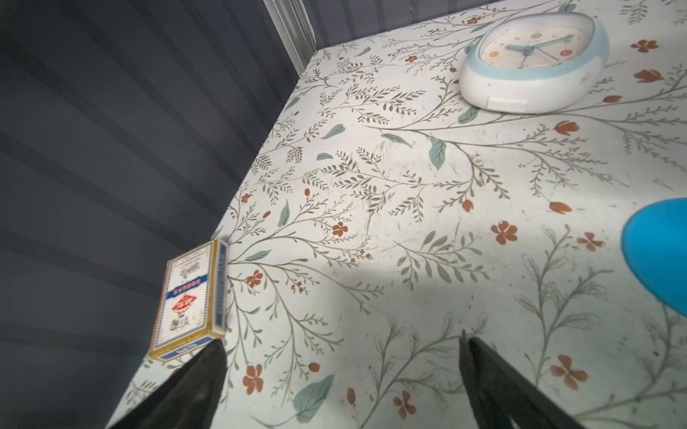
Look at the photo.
[request] Find the card box. Give the pixel, then the depth in meters.
[reply] [191, 296], 0.22 m
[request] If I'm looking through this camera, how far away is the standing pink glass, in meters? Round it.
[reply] Not in the image.
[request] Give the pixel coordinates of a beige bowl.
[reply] Beige bowl not found.
[request] Please report the distance between the lens and the surface at [191, 320]. Use meters. Round it.
[reply] Approx. 0.21 m.
[request] The surface at [174, 120] nearer to the lens than the surface at [202, 345]? (Y/N)
[reply] N.
